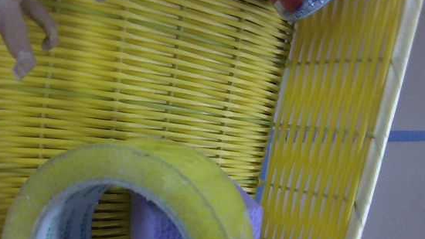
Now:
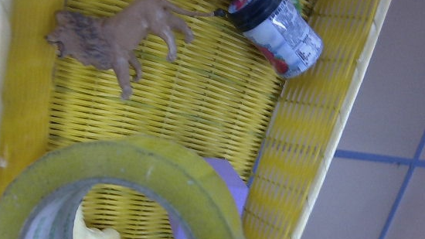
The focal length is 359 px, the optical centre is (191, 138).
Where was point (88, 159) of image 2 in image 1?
moved
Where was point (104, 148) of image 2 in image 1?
moved
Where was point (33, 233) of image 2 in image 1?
moved
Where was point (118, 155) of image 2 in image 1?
moved
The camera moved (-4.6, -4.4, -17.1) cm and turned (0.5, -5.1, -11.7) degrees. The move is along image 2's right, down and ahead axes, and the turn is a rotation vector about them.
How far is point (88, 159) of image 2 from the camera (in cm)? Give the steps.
In image 1: it moved, so can't triangulate
Depth ≈ 14.8 cm
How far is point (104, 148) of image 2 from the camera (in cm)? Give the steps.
In image 1: it moved, so can't triangulate
Depth ≈ 14.7 cm
